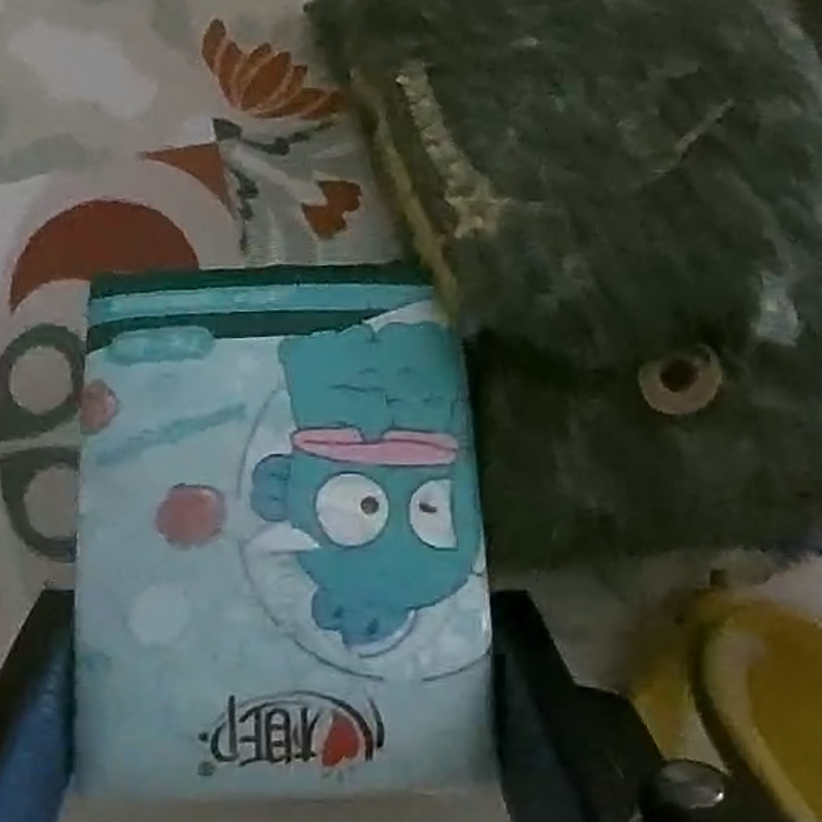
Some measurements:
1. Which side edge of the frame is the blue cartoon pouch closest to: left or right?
Left
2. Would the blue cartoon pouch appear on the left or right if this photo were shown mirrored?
Right
